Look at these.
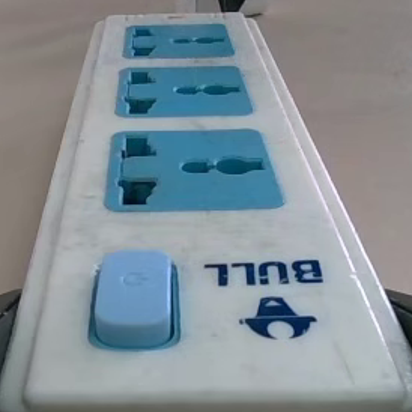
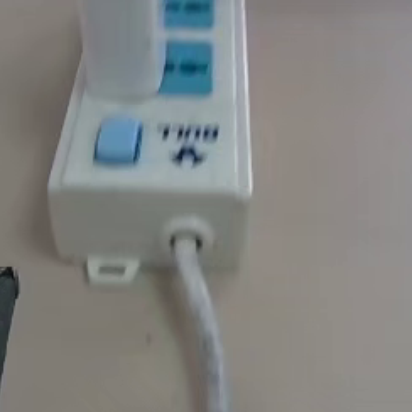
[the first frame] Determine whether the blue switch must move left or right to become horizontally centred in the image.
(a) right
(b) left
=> a
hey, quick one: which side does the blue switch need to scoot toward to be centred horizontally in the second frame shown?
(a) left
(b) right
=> b
